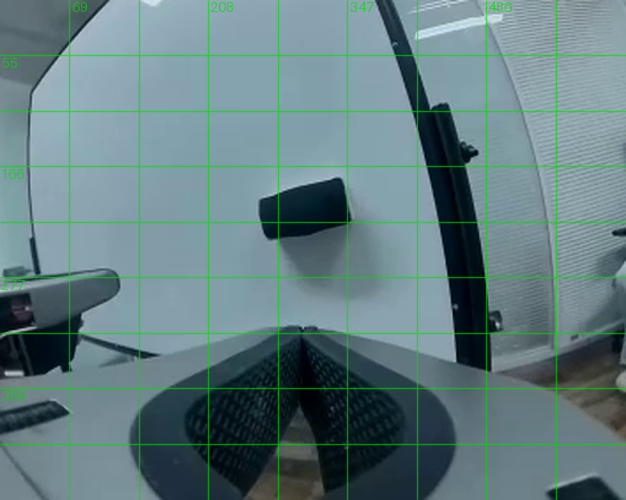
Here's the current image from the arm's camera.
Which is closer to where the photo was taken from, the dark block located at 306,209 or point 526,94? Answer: The dark block located at 306,209.
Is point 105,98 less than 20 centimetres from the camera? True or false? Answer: False.
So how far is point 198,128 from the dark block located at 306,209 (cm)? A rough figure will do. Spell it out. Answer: Twenty-two centimetres.
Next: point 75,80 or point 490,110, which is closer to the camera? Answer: Point 75,80.
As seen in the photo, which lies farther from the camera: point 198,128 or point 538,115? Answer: Point 538,115.
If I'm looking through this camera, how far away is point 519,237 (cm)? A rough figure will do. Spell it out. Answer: One hundred thirteen centimetres.
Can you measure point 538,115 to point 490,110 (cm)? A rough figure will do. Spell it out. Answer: Twenty-five centimetres.
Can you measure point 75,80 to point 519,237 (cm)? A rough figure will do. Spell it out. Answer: One hundred eighty centimetres.
